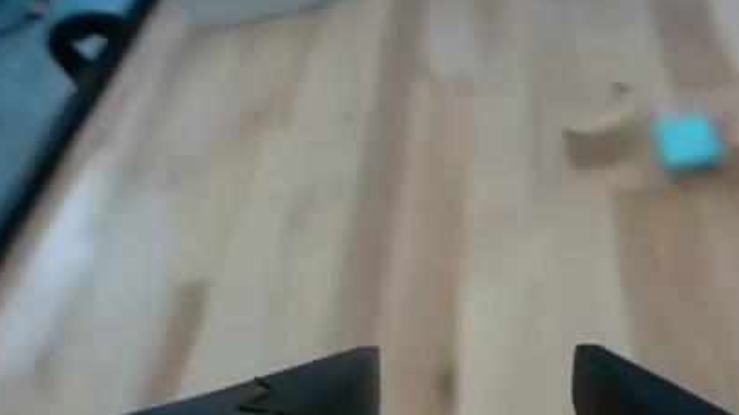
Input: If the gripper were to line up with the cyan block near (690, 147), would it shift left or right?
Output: Right.
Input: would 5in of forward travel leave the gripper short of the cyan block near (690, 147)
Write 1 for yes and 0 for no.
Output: 1
